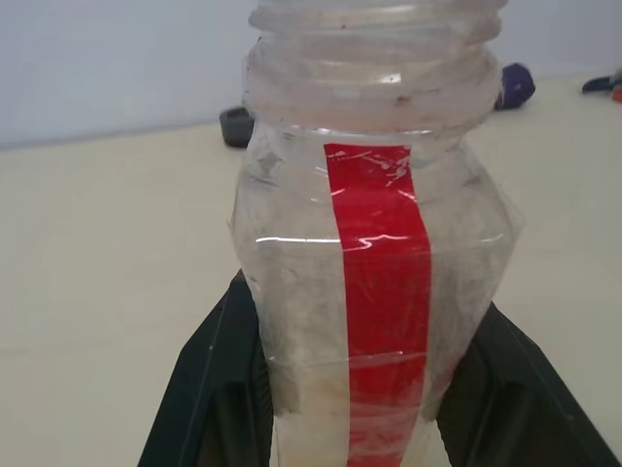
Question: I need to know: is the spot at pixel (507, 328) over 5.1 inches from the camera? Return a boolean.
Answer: False

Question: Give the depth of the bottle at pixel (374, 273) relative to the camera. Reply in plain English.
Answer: In camera coordinates, the bottle at pixel (374, 273) has a depth of 2.3 inches.

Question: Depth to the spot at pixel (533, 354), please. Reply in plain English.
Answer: Along the camera's viewing axis, the spot at pixel (533, 354) is 2.5 inches out.

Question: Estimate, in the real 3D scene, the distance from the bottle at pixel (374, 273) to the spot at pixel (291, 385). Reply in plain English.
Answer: A straight line from the bottle at pixel (374, 273) to the spot at pixel (291, 385) would be 1.0 inches long.

